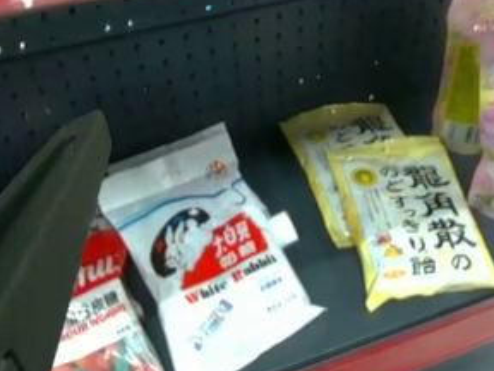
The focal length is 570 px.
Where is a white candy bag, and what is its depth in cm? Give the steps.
Pixel: (182, 208)
Edges: (148, 159), (255, 357)
Size in pixels = √((255 − 148)² + (357 − 159)²) = 225 px
Real size ≈ 21.5 cm
Distance from the camera = focal length × real size / size in pixels = 570 × 21.5 / 225 = 54.5 cm
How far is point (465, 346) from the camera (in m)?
0.538
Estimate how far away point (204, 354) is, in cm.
47.3
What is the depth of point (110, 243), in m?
0.515
